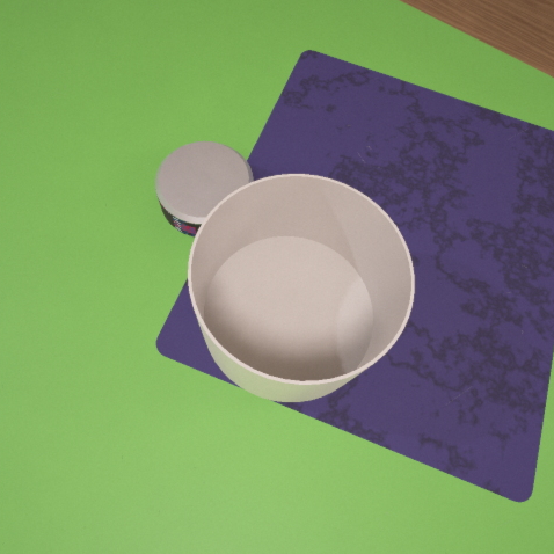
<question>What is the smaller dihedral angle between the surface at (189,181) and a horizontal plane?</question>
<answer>0°</answer>
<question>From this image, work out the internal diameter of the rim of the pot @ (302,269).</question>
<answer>14.5 cm</answer>
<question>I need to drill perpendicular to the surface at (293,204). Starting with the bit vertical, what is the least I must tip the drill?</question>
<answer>89°</answer>
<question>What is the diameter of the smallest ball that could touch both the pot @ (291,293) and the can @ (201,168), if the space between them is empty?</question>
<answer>1.6 cm</answer>
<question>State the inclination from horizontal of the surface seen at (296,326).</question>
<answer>0°</answer>
